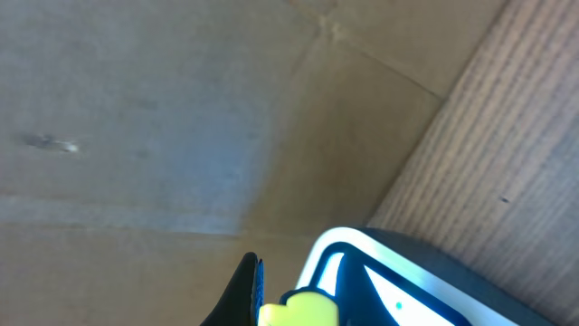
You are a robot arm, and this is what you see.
What's the distance from my viewpoint to the spot at pixel (x=446, y=56) (centimeters)?
=> Approximately 20.0cm
Range to the spot at pixel (x=394, y=13) (centimeters)?
=> Approximately 16.6cm
I want to know how far the spot at pixel (x=101, y=206) is from the camera. (Unit: centimeters)
=> Approximately 15.4cm
Check the photo: how much farther is the spot at pixel (x=365, y=234) than the spot at pixel (x=87, y=132) (centimeters)?
=> Approximately 3.0cm
